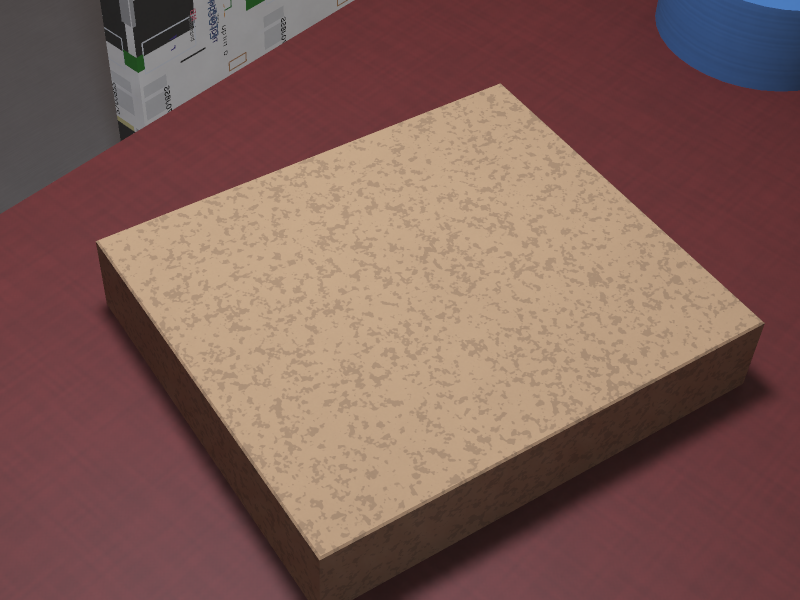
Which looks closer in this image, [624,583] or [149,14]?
[624,583]

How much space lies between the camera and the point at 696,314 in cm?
50.7

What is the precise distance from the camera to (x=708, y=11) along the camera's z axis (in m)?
0.650

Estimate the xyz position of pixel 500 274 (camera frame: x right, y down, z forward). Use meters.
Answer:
(0.039, -0.010, 0.517)

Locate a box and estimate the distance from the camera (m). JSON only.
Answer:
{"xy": [420, 334], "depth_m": 0.494}

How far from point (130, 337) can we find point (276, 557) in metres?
0.119

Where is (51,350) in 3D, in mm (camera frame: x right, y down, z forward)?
(-139, 20, 531)

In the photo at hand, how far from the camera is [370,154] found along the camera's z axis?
1.844 feet

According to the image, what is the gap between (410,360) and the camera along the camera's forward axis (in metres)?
0.485

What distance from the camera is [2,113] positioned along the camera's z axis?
1.918 metres

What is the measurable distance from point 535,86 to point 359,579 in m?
0.301

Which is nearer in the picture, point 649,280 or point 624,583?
point 624,583

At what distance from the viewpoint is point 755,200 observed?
60.9cm

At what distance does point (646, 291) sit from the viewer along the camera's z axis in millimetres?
514

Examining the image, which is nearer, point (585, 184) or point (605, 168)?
point (585, 184)

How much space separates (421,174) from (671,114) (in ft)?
0.526

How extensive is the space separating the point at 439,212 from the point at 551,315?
6.9cm

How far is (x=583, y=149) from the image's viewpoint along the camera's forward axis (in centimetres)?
62.9
